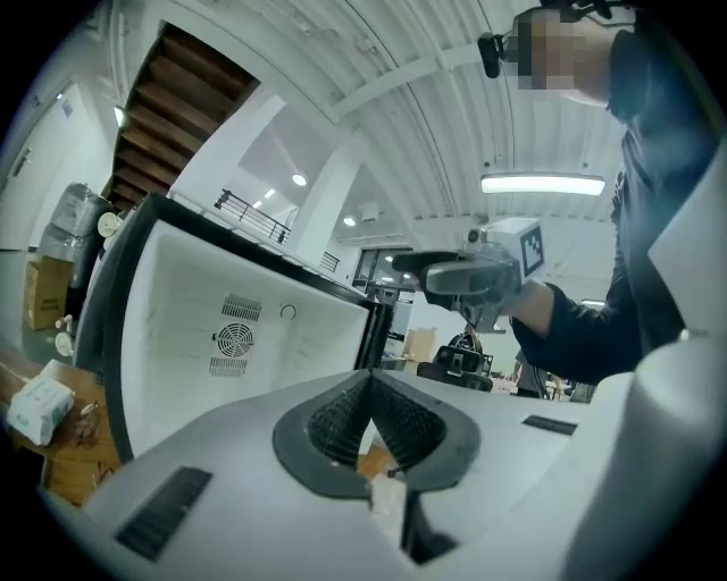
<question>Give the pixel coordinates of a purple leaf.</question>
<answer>I'd need a view that shows the purple leaf, and this one doesn't.</answer>
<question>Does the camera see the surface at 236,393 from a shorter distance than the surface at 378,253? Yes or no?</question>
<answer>yes</answer>
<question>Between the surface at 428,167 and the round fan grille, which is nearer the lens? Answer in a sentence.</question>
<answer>The round fan grille is nearer the lens.</answer>
